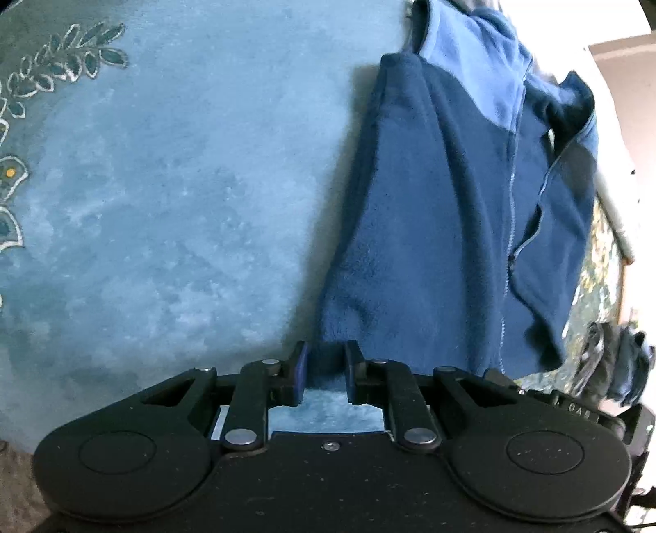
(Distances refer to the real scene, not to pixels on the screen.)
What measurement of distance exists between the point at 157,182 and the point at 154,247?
37mm

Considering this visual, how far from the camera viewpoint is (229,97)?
163mm

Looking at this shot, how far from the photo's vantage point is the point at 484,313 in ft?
0.748

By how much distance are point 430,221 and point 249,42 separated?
0.186m

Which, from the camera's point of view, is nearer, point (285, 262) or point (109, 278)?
point (109, 278)

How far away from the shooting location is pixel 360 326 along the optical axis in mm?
173

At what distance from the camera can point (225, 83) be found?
0.160 meters

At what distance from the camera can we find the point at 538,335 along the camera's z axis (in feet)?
1.036

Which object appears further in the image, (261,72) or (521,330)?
(521,330)

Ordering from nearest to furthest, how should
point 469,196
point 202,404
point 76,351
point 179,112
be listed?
point 202,404, point 76,351, point 179,112, point 469,196

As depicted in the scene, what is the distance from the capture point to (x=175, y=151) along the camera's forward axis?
5.88 inches

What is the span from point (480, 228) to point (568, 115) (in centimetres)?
32.7

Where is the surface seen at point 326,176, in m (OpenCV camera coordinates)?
(-0.003, -0.065, 0.197)

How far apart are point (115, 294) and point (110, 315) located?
12 mm

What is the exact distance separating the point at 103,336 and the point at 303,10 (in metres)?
0.276

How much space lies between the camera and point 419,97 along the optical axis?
198mm

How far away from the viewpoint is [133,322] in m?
0.142

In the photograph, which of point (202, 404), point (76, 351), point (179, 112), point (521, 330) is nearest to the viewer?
point (202, 404)

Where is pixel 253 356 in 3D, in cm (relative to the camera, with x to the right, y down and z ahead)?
(-4.7, 5.0, 17.7)

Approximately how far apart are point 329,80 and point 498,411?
0.744 feet

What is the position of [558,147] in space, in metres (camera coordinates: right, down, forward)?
(0.354, -0.197, 0.352)

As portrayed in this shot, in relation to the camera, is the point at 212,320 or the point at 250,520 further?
the point at 212,320

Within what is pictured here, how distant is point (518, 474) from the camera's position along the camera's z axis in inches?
1.66
